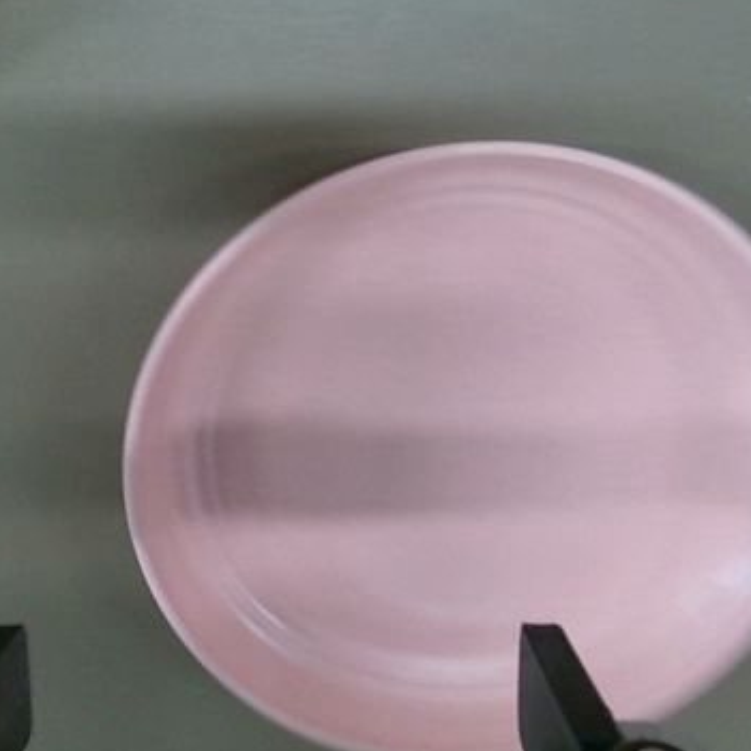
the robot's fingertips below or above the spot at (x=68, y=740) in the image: above
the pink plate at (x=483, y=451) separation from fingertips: 10.8 cm
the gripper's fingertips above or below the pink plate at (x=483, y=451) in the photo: below
